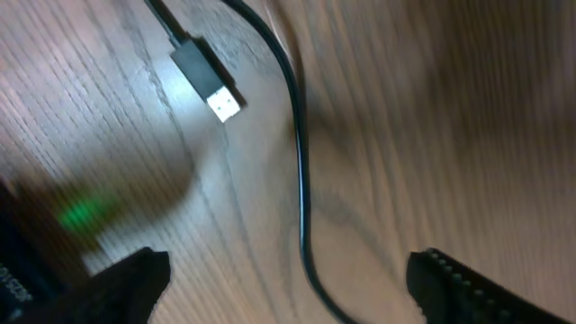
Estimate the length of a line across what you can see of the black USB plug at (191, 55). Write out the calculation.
Physical size ≈ 1.6 cm
Edges: (178, 66), (205, 45)
Size in pixels = √((205 - 178)² + (66 - 45)²) = 34 px
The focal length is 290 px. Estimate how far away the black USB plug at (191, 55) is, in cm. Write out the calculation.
Depth = focal length × physical size / size in pixels = 290 × 1.6 / 34 = 13.6 cm
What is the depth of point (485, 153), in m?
0.150
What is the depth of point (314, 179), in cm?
15.9
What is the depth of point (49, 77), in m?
0.147
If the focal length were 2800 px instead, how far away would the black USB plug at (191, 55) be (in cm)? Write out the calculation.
Depth = focal length × physical size / size in pixels = 2800 × 1.6 / 34 = 131.8 cm
